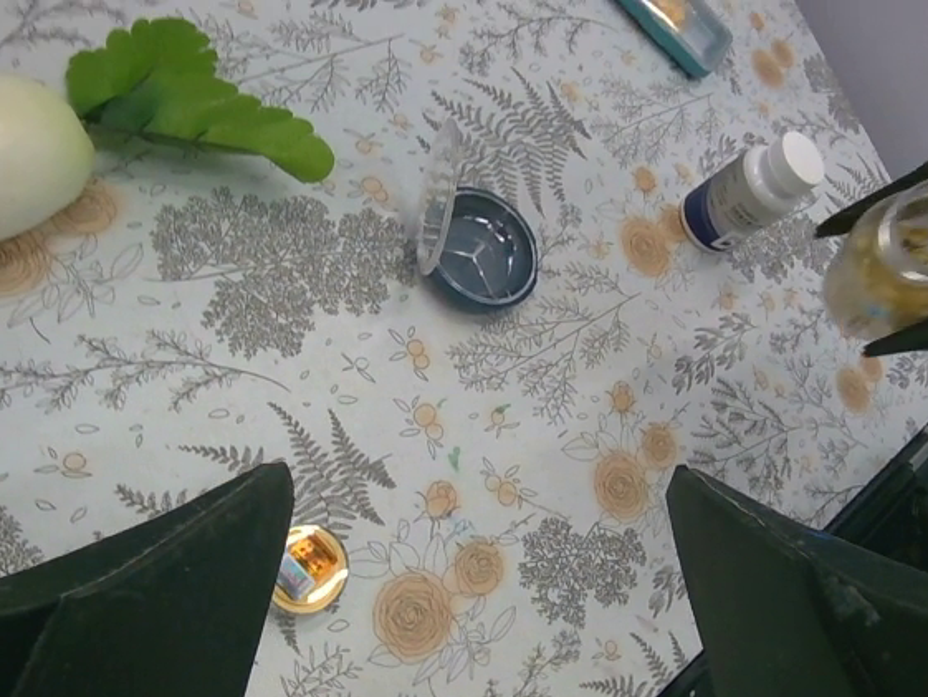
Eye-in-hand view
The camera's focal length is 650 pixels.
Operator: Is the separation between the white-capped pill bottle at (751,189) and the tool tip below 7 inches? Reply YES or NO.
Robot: NO
